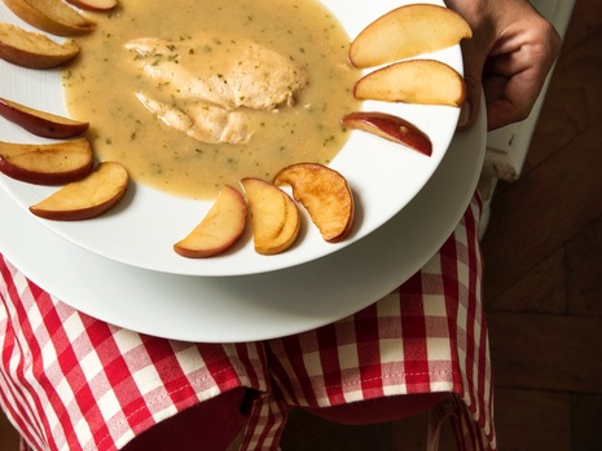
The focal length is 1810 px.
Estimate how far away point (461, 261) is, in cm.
118.6
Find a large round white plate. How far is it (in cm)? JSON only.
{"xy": [228, 293], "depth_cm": 107.3}
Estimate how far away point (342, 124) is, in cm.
105.6
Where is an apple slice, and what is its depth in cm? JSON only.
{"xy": [407, 34], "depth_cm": 107.2}
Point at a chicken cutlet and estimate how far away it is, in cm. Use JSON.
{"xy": [214, 85], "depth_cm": 106.0}
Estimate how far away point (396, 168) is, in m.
1.031
